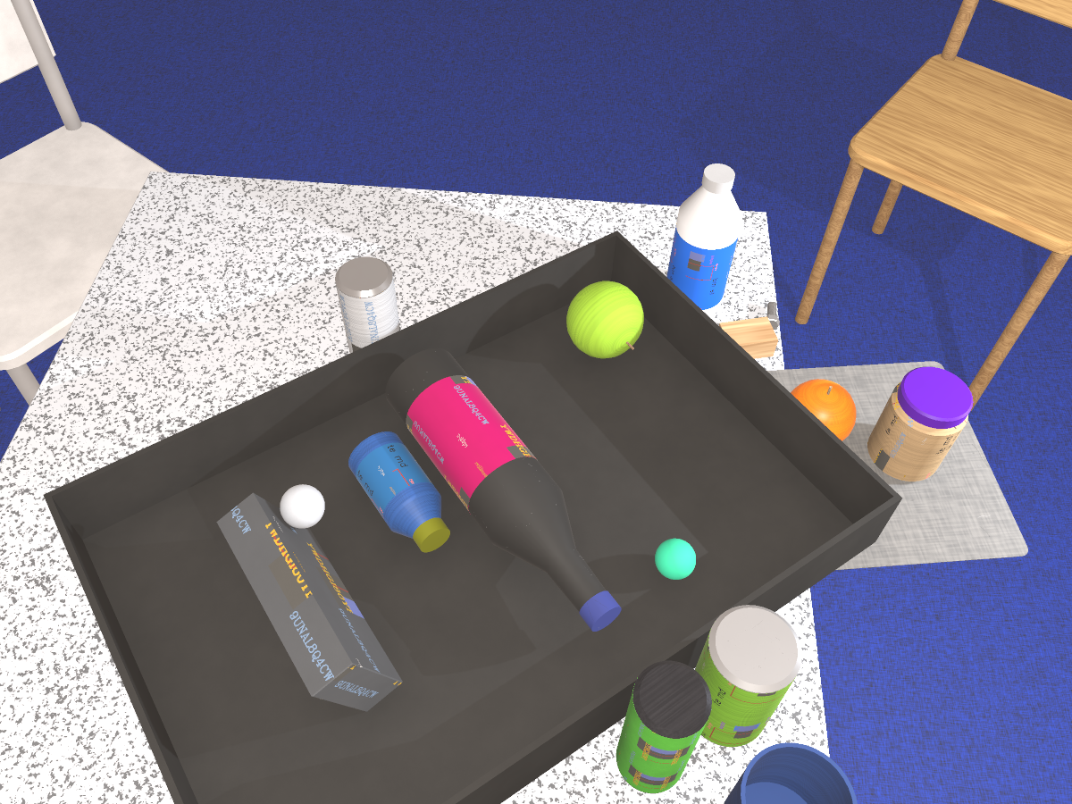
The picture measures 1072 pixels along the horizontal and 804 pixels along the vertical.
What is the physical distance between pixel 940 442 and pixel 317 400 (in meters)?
0.57

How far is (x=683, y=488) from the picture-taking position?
2.901 feet

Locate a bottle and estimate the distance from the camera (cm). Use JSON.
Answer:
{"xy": [399, 489], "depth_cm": 81.4}

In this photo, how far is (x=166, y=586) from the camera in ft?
2.66

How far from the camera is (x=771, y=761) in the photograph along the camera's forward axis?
0.68m

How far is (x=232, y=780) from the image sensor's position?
2.338ft

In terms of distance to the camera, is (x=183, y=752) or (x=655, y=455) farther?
(x=655, y=455)

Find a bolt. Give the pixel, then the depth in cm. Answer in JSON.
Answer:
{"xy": [773, 314], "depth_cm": 101.4}

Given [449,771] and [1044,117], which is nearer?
[449,771]

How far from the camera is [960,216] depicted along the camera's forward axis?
2.29 meters

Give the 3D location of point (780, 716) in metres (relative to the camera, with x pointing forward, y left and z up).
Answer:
(0.756, -0.197, -0.253)

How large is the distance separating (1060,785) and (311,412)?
4.323 ft

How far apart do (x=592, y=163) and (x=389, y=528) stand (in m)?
1.74

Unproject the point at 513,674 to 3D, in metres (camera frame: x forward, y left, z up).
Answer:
(0.769, 0.019, -0.223)

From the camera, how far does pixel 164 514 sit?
854mm

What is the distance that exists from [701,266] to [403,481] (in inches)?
14.99

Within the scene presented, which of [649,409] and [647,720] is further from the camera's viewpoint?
[649,409]

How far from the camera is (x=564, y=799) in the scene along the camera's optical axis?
0.71 metres

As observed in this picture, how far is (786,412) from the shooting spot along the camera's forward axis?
0.88m
